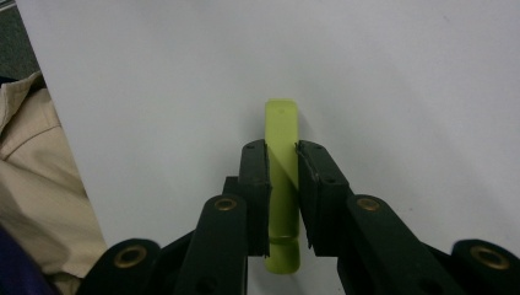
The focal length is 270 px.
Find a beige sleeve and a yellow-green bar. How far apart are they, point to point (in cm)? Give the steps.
Beige sleeve: at (30, 172), depth ≈ 17.1 cm
Yellow-green bar: at (280, 119), depth ≈ 10.0 cm
Gap across the image ≈ 15.8 cm
Depth gap = 17.1 - 10.0 = 7.1 cm
Distance = √(gap across the image² + depth gap²) = √(15.8² + 7.1²) = 17.3 cm
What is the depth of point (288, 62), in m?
0.135
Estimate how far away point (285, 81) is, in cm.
13.2
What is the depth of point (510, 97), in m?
0.127
